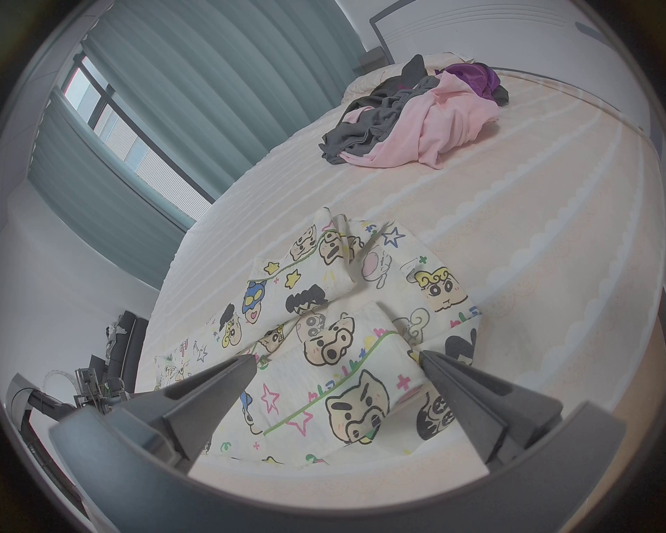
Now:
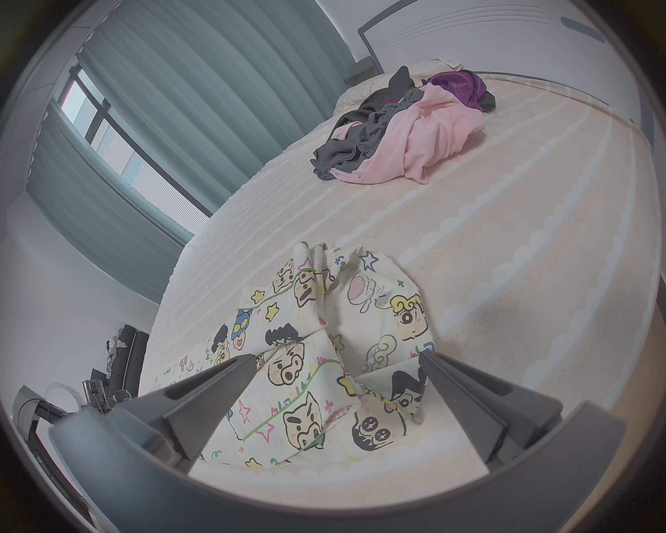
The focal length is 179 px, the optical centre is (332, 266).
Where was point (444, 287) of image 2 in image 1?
[461, 270]
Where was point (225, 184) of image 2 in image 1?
[229, 171]
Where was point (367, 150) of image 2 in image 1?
[380, 134]
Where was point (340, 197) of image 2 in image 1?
[350, 180]
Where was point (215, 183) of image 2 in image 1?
[219, 169]
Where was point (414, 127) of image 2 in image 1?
[430, 112]
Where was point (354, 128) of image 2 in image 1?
[366, 113]
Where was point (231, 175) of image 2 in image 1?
[235, 162]
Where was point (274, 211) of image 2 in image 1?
[280, 195]
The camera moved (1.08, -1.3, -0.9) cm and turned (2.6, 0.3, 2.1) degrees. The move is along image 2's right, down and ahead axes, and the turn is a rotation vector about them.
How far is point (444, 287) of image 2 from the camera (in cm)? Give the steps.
Match in image 1: (461, 270)
Lens distortion: too large to triangulate
Depth by eye ≈ 14.3 cm
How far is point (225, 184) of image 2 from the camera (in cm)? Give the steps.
Match in image 1: (229, 171)
Lens distortion: too large to triangulate
Depth by eye ≈ 130.4 cm
